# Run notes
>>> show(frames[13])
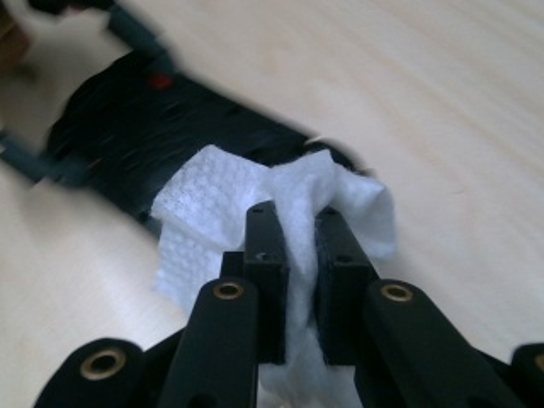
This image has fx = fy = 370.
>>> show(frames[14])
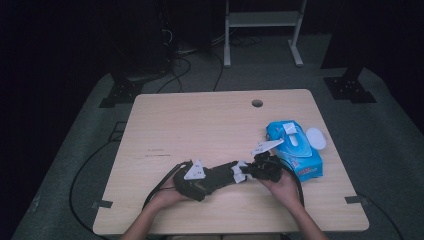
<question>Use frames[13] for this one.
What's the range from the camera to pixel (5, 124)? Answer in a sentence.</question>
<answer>Its depth is about 20.7 centimetres.</answer>
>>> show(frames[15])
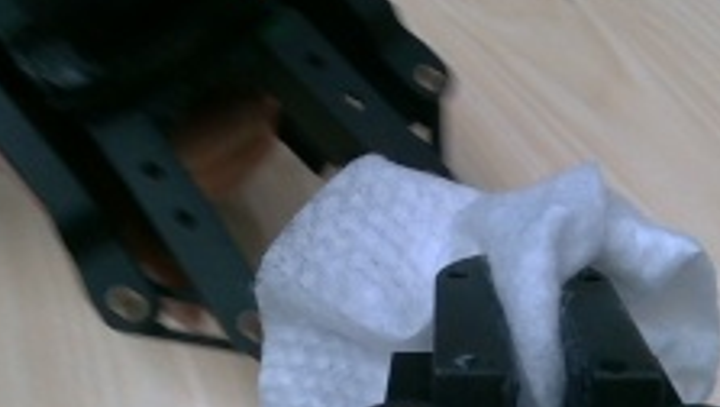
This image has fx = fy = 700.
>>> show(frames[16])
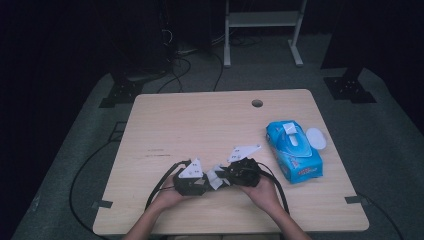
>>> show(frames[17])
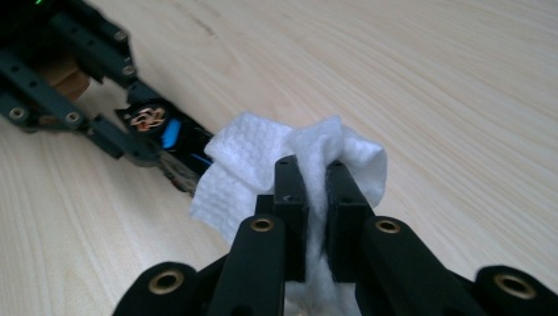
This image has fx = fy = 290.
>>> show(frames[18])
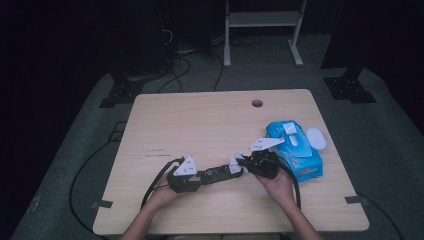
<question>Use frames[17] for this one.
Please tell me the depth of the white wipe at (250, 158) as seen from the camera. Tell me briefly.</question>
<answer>11.8 centimetres, roughly.</answer>
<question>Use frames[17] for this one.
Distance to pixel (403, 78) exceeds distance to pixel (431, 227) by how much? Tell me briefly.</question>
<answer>Roughly 7.7 centimetres.</answer>
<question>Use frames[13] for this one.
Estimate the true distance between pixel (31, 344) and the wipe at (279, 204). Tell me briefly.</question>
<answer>About 12.7 centimetres.</answer>
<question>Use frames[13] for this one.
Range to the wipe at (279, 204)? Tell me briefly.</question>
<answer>Somewhere near 9.6 centimetres.</answer>
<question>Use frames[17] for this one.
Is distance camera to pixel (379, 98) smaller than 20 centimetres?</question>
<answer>no</answer>
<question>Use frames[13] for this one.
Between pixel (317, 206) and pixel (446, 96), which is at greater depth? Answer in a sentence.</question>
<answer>That would be pixel (446, 96).</answer>
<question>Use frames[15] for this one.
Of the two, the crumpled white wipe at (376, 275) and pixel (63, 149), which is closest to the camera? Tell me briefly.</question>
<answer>the crumpled white wipe at (376, 275)</answer>
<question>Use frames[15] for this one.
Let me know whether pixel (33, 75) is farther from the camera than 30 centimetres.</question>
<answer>no</answer>
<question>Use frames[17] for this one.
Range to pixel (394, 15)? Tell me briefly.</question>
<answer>About 31.0 centimetres from the camera.</answer>
